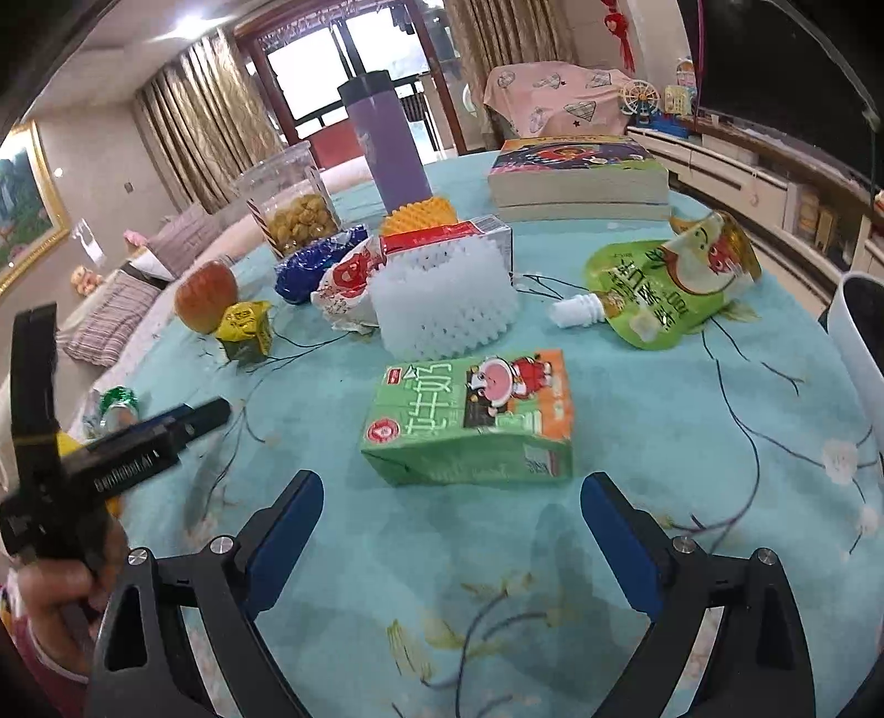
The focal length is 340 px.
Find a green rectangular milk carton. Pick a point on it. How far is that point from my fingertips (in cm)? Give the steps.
Where the fingertips would meet: pixel (452, 473), depth ≈ 12.9 cm
Green rectangular milk carton: pixel (470, 423), depth ≈ 12.0 cm
Forward = object depth - fingertip depth = 12.0 - 12.9 = -0.9 cm
Right of the fingertips ≈ 0.6 cm
Down from the fingertips ≈ -2.1 cm
Total distance = √(forward² + right² + down²) = √((-0.9)² + 0.6² + (-2.1)²) = 2.4 cm
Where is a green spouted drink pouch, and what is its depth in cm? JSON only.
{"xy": [663, 285], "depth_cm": 15.5}
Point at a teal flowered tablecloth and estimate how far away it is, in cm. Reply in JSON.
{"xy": [663, 420], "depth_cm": 12.6}
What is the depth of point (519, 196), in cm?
27.9
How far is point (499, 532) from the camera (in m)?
0.12
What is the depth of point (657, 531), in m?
0.07
